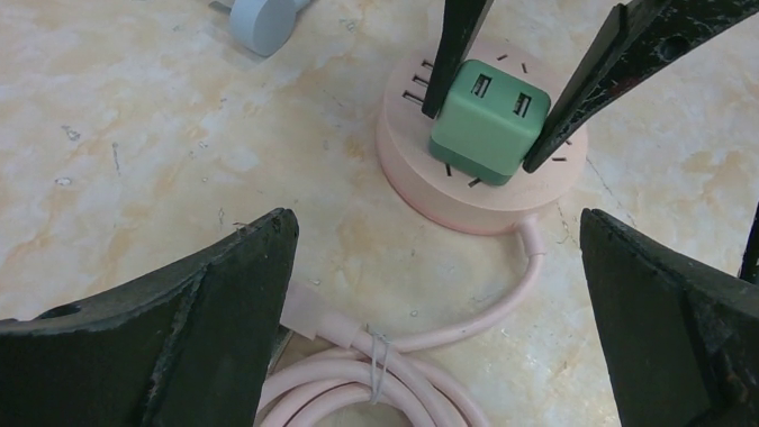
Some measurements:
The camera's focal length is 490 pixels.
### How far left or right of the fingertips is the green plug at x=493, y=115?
0.022m right.

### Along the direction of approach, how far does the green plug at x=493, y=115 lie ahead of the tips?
0.053m.

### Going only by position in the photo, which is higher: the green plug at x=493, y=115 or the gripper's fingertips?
The green plug at x=493, y=115.

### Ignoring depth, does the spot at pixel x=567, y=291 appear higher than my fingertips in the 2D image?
No.

